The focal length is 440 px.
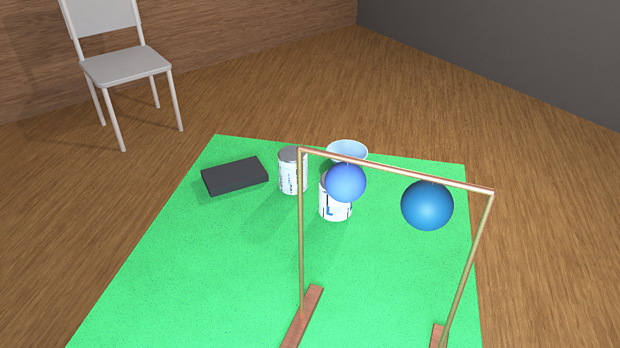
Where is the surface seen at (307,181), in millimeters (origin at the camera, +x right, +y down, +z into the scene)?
(-6, 19, 1136)

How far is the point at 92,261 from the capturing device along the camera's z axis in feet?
6.67

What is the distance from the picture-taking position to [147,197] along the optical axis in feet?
7.81

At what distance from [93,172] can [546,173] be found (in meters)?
2.62

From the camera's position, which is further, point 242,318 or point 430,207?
point 242,318

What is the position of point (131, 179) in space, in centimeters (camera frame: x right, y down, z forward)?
(-101.3, 3.3, 250.1)

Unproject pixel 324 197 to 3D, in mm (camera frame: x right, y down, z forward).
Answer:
(33, 55, 1012)

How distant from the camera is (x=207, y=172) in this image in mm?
1161

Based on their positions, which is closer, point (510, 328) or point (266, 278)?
point (266, 278)

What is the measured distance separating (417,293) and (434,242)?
6.08 inches

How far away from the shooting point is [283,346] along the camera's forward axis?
0.79m

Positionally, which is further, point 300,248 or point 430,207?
point 300,248

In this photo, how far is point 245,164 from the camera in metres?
1.19

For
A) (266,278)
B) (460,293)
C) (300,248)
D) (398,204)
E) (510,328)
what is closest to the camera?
(460,293)

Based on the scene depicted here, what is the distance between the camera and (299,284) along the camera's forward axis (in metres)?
0.77

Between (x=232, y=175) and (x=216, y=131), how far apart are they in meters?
1.82

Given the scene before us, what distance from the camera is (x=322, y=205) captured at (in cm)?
103.1

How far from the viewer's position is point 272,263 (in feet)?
3.12

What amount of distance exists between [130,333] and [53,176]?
6.777ft

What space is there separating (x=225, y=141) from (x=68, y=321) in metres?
1.11

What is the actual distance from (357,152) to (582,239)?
153.6 centimetres

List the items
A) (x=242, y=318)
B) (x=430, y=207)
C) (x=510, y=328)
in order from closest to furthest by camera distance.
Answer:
(x=430, y=207) → (x=242, y=318) → (x=510, y=328)

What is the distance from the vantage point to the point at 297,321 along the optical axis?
0.83m
